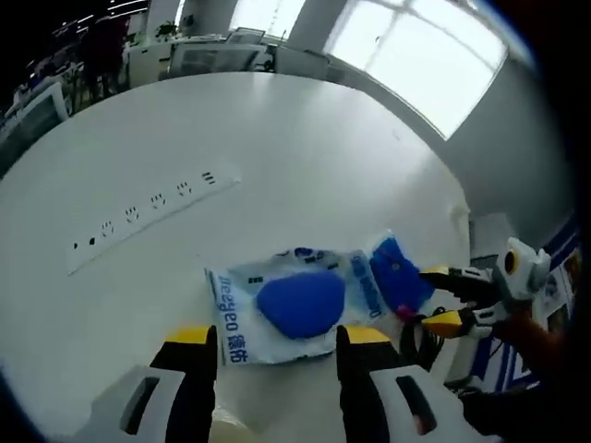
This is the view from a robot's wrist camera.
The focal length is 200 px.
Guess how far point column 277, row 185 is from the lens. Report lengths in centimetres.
30.5 cm.
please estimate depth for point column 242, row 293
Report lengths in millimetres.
196 mm.
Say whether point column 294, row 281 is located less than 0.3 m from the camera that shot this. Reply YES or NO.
YES.
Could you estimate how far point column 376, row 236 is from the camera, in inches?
12.4 in.
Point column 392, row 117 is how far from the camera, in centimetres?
81.6 cm.
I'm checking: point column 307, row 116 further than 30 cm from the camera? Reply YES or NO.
YES.
